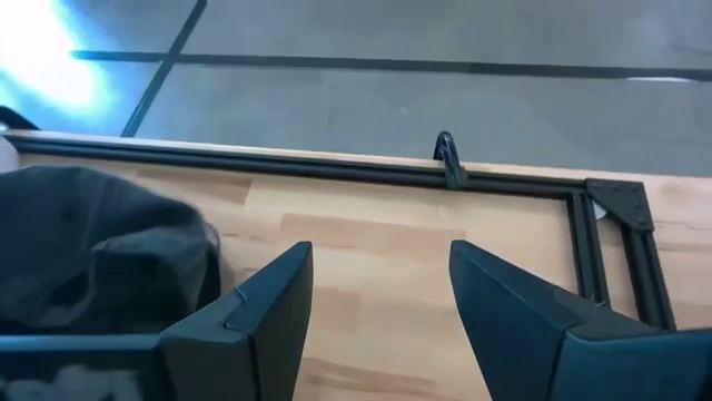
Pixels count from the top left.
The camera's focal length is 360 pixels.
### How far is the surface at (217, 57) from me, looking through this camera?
1.92 m.

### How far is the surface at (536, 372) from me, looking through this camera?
0.07 m.

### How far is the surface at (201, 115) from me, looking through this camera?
1.74 m.

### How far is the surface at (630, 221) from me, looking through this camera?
0.39 m.

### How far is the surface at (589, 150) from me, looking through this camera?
1.43 m.

